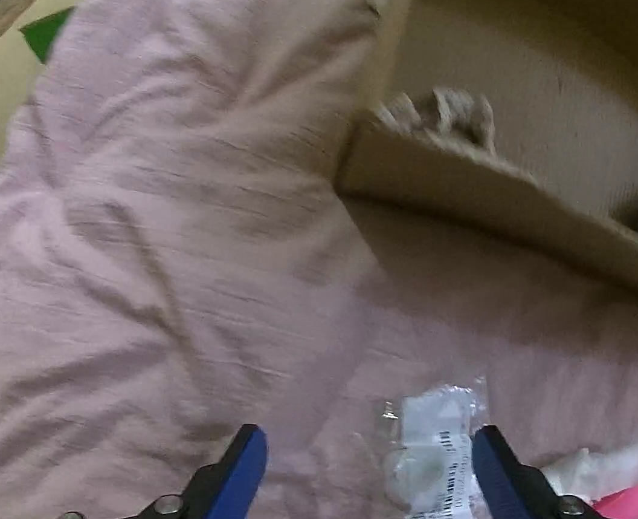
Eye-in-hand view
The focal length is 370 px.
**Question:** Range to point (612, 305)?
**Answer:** 15.7 centimeters

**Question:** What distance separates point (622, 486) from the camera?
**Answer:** 9.6 centimeters

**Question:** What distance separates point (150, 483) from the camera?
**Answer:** 11.6 centimeters

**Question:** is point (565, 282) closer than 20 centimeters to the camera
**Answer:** Yes

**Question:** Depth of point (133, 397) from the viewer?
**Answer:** 12.7 centimeters

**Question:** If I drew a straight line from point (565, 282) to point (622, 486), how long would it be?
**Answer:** 10.5 centimeters

